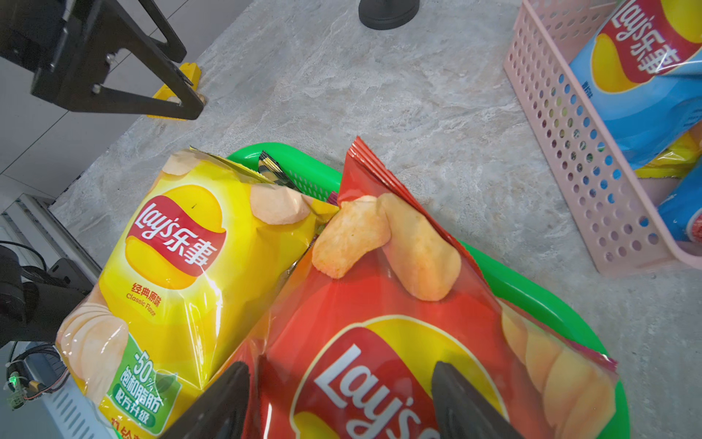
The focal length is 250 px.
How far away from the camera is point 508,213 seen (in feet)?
0.96

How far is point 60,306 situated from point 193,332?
311mm

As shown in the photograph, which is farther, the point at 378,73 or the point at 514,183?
the point at 378,73

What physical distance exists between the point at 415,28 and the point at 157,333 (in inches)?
22.04

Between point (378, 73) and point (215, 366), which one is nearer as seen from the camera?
point (215, 366)

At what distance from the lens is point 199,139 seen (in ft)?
1.48

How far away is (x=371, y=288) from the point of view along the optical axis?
3.91 inches

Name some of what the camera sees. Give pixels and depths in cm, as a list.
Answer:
- red bag (379, 304): 9.7 cm

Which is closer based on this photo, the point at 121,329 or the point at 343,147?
the point at 121,329

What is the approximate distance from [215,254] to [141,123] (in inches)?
20.65

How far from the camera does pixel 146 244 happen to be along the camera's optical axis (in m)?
0.16

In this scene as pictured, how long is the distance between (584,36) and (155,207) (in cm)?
55.3

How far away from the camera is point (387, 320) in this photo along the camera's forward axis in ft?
0.31

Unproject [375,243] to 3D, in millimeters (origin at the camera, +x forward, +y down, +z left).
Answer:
(106, 5, -15)

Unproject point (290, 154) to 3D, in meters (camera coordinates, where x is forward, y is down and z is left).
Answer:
(0.262, -0.077, 0.054)

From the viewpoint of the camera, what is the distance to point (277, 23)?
21.50 inches

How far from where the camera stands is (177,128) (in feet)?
1.55

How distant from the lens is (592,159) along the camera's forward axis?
244 mm
